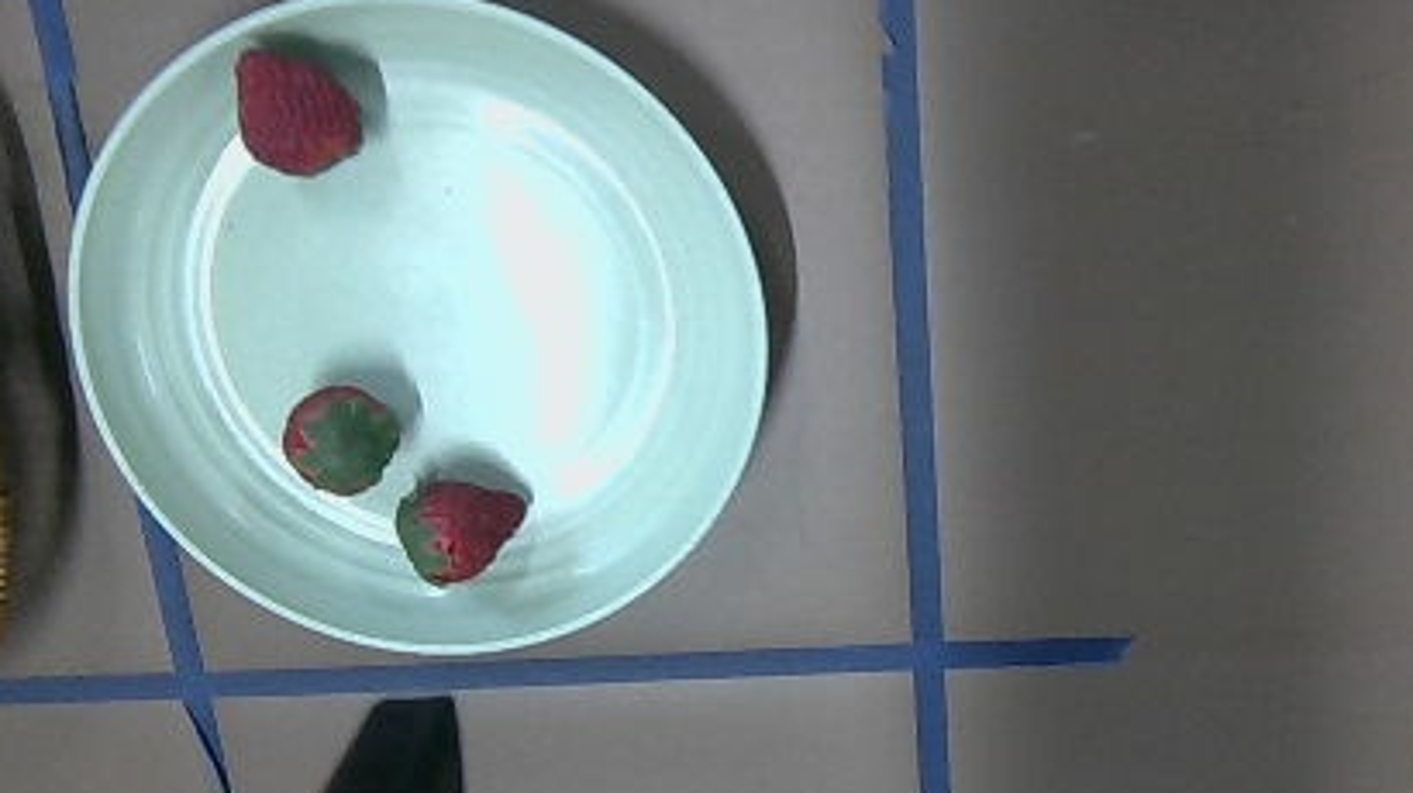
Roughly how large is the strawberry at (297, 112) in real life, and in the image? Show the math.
True size: about 3.1 cm
Edge pixels: (239, 112), (360, 112)
Size in the image = 360 - 239 = 121 px
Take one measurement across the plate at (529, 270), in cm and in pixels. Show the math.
True size: about 19.6 cm
Edge pixels: (70, 322), (763, 322)
Size in the image = 763 - 70 = 693 px
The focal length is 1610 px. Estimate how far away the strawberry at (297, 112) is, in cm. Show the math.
Depth = focal length * true size / size in the image = 1610 * 3.1 / 121 = 41.2 cm
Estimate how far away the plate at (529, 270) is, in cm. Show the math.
Depth = focal length * true size / size in the image = 1610 * 19.6 / 693 = 45.5 cm
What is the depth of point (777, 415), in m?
0.479
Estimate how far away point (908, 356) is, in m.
0.471
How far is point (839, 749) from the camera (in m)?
0.516
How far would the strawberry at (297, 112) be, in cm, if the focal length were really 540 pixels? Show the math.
Depth = focal length * true size / size in the image = 540 * 3.1 / 121 = 13.8 cm
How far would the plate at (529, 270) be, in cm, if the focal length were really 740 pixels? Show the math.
Depth = focal length * true size / size in the image = 740 * 19.6 / 693 = 20.9 cm
